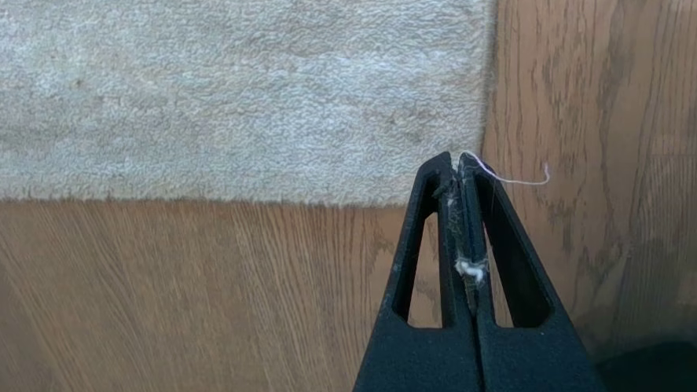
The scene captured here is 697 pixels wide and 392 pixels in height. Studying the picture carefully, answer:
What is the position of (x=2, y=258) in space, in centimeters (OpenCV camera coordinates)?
(-36.6, 6.7, 58.9)

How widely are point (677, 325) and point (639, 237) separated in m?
0.12

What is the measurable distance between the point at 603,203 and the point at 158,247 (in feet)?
1.45

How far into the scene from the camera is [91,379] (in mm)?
653

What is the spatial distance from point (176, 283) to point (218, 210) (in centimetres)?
11.1

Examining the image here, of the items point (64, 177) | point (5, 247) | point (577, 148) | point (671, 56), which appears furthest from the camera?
point (5, 247)

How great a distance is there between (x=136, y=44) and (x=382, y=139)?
0.707 ft

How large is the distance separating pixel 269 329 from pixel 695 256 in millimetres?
446

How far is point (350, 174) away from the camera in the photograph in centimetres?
44.2

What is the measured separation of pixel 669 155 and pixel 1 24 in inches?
22.62

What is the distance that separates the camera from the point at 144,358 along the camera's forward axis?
62.3cm

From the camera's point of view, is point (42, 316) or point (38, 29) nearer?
point (38, 29)

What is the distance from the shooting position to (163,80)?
0.45 m

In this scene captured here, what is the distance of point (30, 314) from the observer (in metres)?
0.62

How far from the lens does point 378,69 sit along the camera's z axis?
0.41m

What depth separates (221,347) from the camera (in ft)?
1.96

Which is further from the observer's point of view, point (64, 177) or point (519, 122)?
point (64, 177)

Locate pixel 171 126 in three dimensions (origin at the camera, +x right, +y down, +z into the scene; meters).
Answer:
(-0.152, -0.061, 0.467)

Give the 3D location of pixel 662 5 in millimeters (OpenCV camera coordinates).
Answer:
(242, -147, 364)

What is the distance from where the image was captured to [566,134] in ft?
1.39

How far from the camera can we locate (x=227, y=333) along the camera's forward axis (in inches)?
23.05

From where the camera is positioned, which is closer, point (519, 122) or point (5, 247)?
point (519, 122)

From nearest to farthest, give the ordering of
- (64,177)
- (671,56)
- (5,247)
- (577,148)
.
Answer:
1. (671,56)
2. (577,148)
3. (64,177)
4. (5,247)
